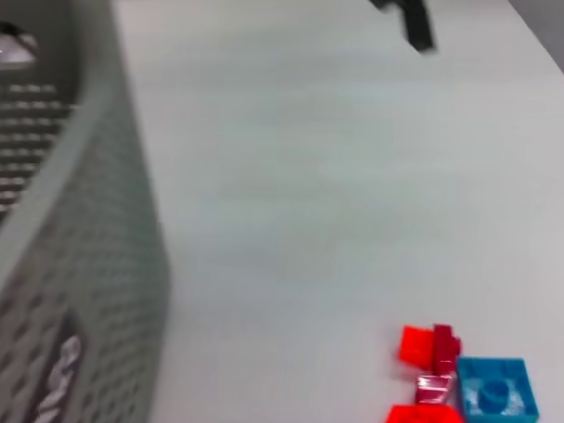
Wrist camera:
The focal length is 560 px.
- Tell which is farther away: the bin wall at pixel (74, 264) or the spot at pixel (323, 120).
- the spot at pixel (323, 120)
- What depth does the camera see the spot at pixel (275, 239) at?
- 38.7 cm
- Now find how far the bin wall at pixel (74, 264) is from the spot at pixel (275, 239).
- 21.5 cm
- If you measured from the camera, would the spot at pixel (16, 293) or the spot at pixel (144, 325) be closer?
- the spot at pixel (16, 293)
- Range to the spot at pixel (409, 134)?
- 49.0 cm
- Which sits closer to the camera, the spot at pixel (503, 168) or the spot at pixel (20, 264), in this frame?
- the spot at pixel (20, 264)
